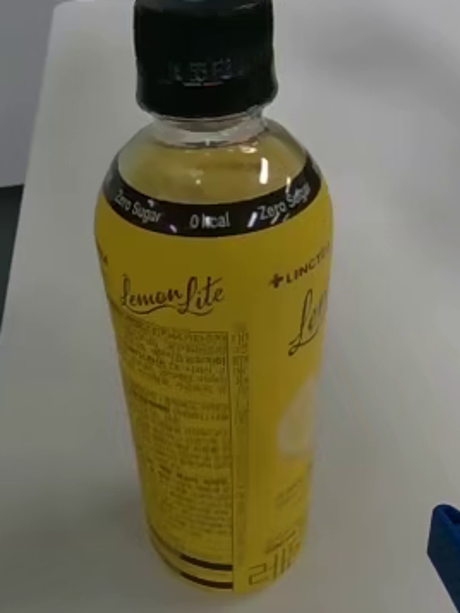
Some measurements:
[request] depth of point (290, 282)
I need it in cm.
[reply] 16.3
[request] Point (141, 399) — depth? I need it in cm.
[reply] 19.1
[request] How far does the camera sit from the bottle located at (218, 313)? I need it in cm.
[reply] 16.0
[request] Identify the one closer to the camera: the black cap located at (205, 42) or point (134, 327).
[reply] black cap located at (205, 42)
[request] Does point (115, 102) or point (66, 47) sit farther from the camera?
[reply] point (66, 47)
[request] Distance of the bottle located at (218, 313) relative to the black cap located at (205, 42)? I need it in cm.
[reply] 5.9
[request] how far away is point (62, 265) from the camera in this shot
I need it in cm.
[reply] 41.0
